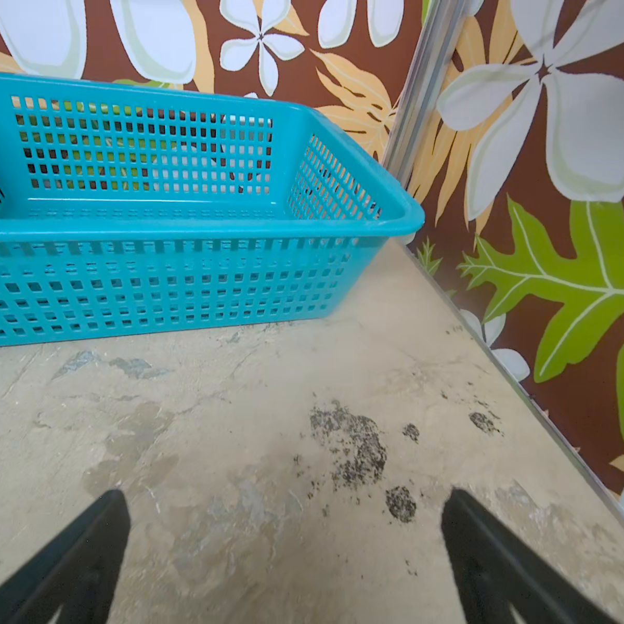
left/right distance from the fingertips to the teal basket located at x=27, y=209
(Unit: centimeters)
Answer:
25.8 left
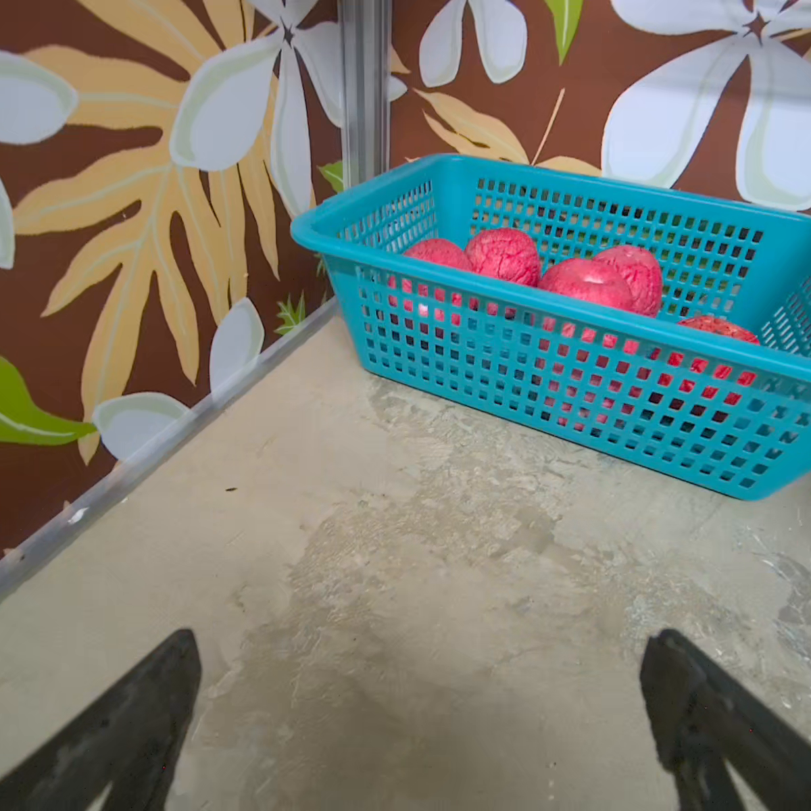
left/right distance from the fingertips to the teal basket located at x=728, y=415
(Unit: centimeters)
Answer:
15.7 right
